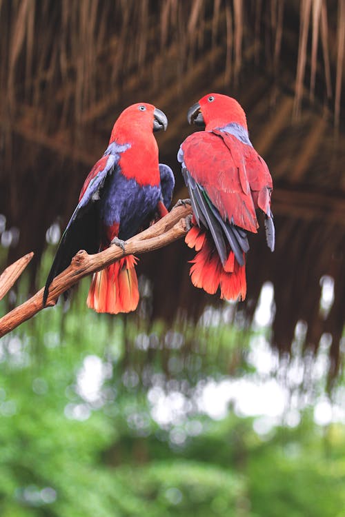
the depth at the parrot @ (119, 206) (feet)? The camera is 5 ft from the parrot @ (119, 206).
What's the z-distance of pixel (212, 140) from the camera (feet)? Pixel (212, 140) sits about 5 ft away.
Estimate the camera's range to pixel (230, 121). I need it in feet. About 5 ft from the camera.
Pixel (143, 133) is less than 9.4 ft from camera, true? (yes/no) Yes.
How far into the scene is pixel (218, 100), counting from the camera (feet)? 5 ft.
